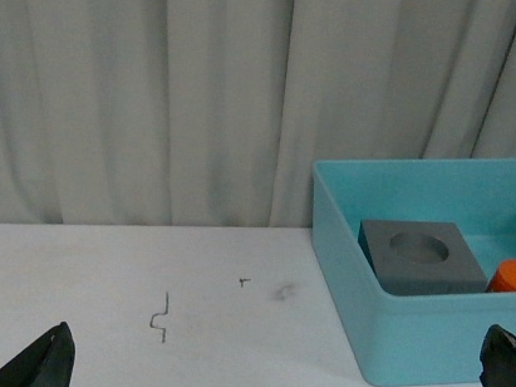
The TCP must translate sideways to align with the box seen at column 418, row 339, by 0.14m to the right.
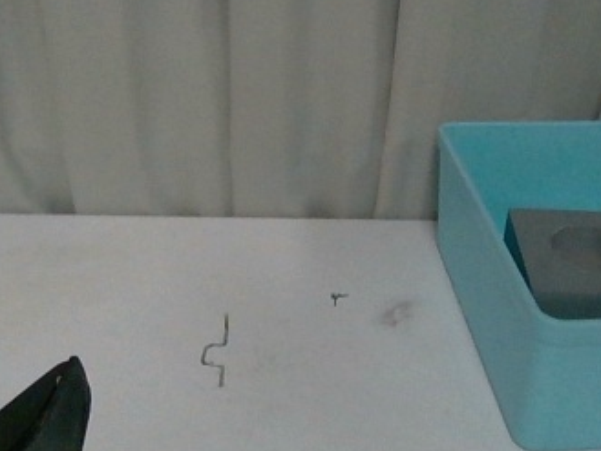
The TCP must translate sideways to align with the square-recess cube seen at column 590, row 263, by 0.16m to the right.
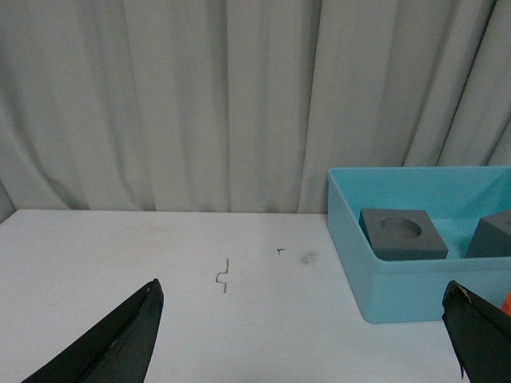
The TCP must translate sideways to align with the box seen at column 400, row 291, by 0.14m to the right.
